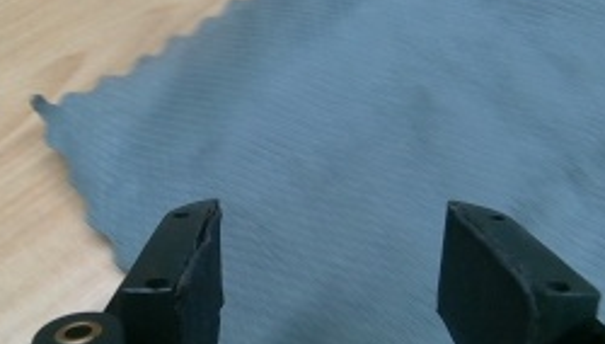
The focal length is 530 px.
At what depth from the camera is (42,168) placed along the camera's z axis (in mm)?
153

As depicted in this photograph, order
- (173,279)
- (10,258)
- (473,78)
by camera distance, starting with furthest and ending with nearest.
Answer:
(473,78) → (10,258) → (173,279)

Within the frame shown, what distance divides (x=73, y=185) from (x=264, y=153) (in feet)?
0.19

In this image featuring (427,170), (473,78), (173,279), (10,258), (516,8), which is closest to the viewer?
(173,279)

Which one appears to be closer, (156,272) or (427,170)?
(156,272)

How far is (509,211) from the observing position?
149 mm

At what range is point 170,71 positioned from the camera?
0.579 feet

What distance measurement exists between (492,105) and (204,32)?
100mm

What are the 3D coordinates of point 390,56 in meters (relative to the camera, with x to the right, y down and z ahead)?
(0.030, -0.039, 0.183)

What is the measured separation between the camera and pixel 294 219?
0.480ft

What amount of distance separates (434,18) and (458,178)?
2.69 inches

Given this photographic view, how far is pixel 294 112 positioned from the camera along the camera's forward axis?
0.551 ft

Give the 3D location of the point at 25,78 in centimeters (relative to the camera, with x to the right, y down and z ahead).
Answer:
(-9.2, -3.1, 17.3)

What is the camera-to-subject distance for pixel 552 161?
159 millimetres

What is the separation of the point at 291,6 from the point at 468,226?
13.1 cm

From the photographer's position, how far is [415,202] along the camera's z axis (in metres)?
0.15

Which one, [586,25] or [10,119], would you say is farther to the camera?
[586,25]

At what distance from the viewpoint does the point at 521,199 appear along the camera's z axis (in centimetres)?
15.1

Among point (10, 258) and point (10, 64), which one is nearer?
point (10, 258)

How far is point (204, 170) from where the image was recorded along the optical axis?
15.5cm

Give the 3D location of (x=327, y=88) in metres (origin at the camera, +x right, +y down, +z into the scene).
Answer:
(0.008, -0.027, 0.174)
